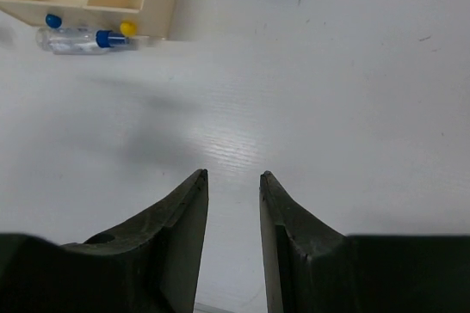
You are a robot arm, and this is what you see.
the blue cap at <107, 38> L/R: Left
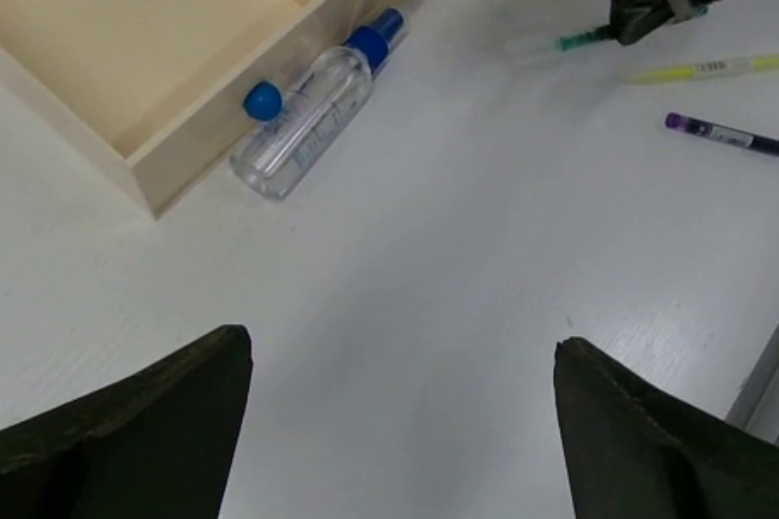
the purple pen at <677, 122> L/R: Right
